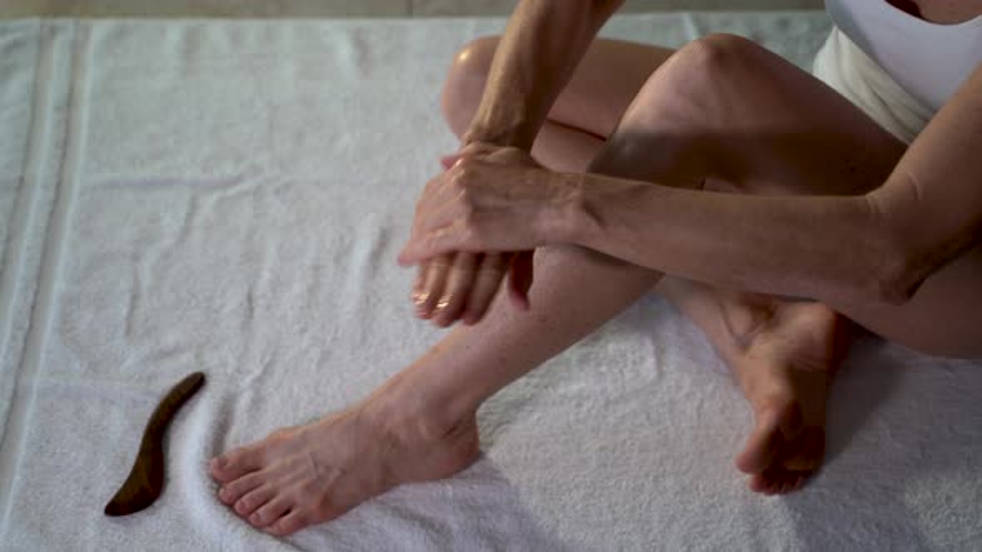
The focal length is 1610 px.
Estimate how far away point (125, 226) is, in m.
1.582
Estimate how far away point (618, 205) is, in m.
1.154
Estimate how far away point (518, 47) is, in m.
1.299
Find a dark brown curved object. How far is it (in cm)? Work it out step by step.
Location: (152, 453)
Edges: (123, 514), (195, 373)
Size in pixels = √((195 - 123)² + (514 - 373)²) = 158 px
Actual size ≈ 13.5 cm
Distance = focal length × actual size / size in pixels = 1610 × 13.5 / 158 = 137.6 cm
